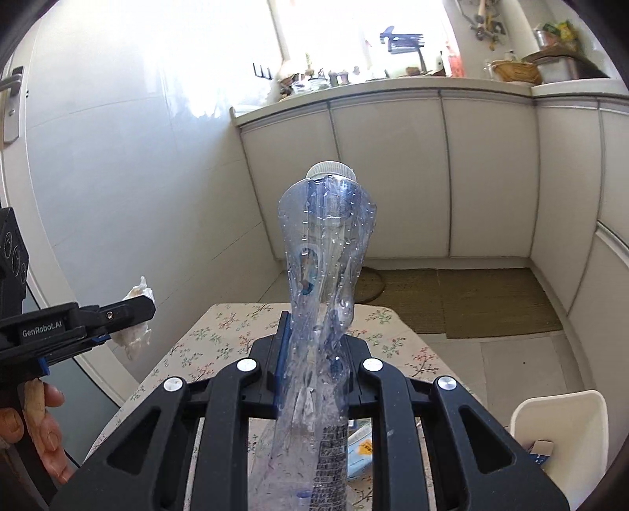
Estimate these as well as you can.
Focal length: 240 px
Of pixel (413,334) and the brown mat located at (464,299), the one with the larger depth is the brown mat located at (464,299).
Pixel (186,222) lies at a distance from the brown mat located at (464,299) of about 100.1 centimetres.
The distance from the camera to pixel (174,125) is 60.4 centimetres.
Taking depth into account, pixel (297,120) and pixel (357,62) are 75.6 centimetres apart.
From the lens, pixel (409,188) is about 80.1 centimetres away.
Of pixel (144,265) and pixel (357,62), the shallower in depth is pixel (144,265).
